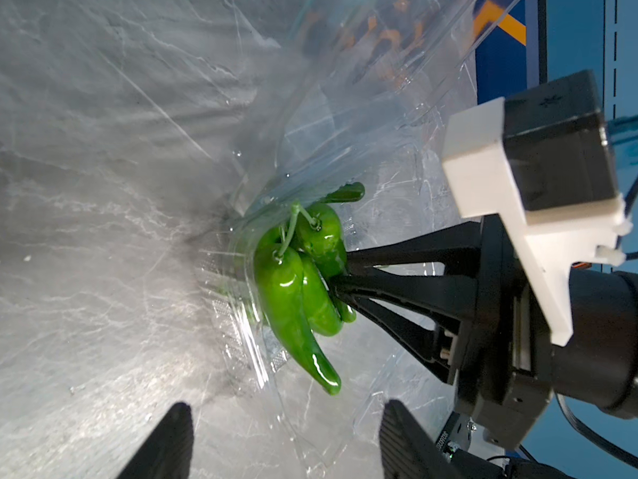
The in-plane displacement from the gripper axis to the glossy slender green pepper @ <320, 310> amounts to 1.8 centimetres right and 5.4 centimetres down.
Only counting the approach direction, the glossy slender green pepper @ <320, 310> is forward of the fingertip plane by 10.4 centimetres.
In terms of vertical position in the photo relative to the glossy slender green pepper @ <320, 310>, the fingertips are further down.
